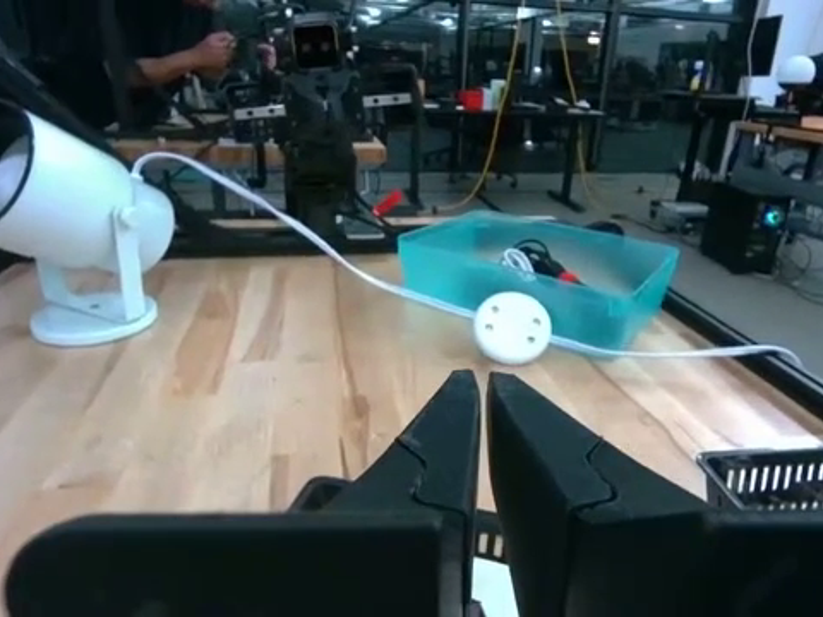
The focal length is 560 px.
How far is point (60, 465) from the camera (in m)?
0.340
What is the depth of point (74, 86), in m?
1.684
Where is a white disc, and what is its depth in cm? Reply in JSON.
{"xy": [513, 328], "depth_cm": 49.2}
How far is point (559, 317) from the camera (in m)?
0.514
